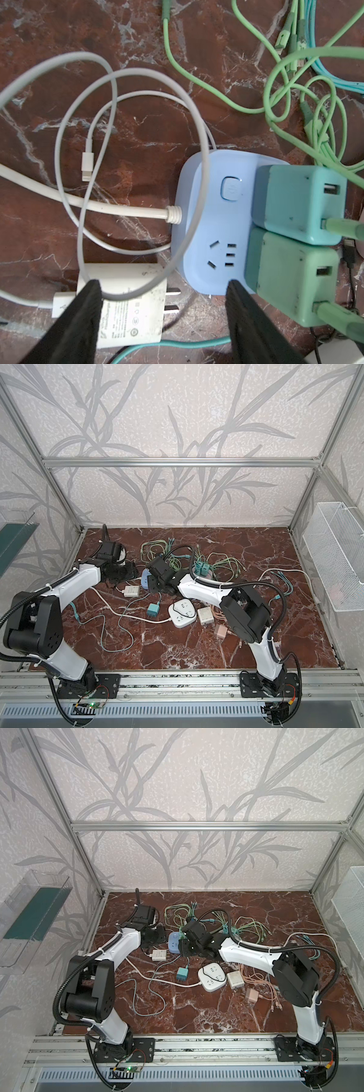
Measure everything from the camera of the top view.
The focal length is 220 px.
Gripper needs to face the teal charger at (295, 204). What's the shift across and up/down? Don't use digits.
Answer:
Right: eight centimetres, then up: one centimetre.
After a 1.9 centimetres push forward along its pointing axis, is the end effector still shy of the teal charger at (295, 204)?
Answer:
Yes.
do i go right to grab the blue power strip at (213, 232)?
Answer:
Yes.
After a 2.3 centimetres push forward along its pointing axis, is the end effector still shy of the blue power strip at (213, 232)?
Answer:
Yes.
